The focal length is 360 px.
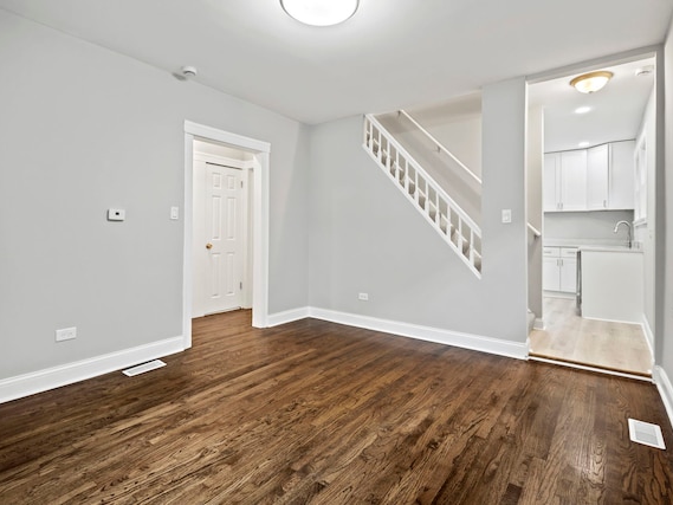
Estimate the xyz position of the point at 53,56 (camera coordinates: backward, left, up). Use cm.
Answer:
(-266, 210, 146)

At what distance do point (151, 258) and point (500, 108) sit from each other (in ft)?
11.9

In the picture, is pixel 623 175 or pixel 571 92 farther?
pixel 623 175

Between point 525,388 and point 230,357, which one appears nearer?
point 525,388

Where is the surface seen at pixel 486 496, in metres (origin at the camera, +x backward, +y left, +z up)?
(-1.58, -0.66, -1.07)

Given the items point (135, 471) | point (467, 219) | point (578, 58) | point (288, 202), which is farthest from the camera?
point (288, 202)

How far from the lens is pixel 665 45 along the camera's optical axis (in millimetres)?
2677

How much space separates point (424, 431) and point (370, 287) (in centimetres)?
245

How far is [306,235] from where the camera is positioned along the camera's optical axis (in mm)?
5040

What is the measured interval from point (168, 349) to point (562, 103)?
5095 mm

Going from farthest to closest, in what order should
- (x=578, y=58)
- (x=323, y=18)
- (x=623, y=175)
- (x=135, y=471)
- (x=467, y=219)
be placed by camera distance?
(x=623, y=175) > (x=467, y=219) > (x=578, y=58) > (x=323, y=18) > (x=135, y=471)

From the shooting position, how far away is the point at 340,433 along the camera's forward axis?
2080mm

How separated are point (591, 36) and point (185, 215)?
3732mm

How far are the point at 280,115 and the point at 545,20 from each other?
2.99 metres

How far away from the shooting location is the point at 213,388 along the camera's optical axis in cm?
268

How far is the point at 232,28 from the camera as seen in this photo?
2628mm

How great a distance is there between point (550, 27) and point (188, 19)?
2592 millimetres

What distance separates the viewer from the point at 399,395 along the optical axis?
2585 millimetres

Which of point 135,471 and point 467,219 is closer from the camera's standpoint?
point 135,471

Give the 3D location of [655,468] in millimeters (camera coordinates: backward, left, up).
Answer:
(-1763, -1575, -1068)

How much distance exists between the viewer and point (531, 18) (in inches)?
97.3

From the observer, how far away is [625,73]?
135 inches

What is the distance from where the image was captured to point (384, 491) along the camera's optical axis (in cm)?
161
